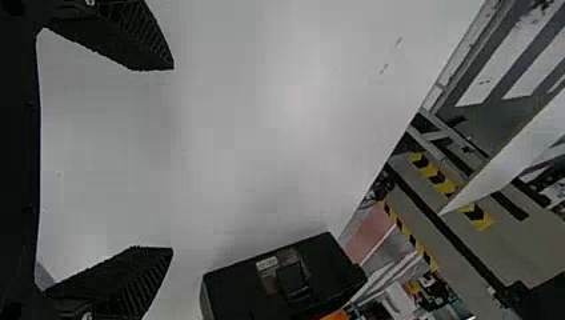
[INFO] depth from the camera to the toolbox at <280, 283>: 0.593 meters
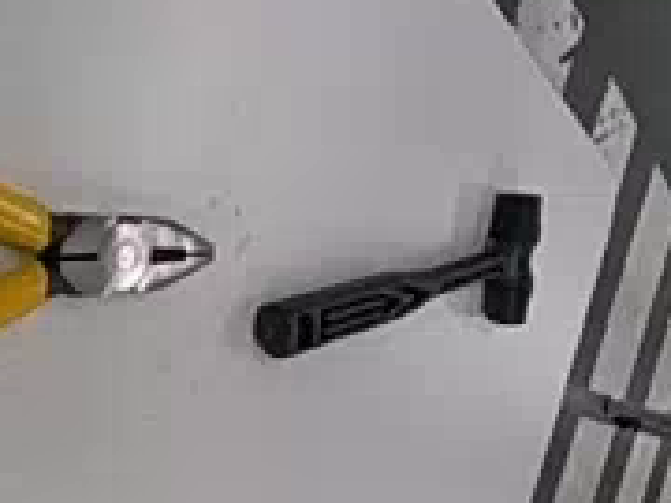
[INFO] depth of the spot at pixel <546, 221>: 0.502 meters
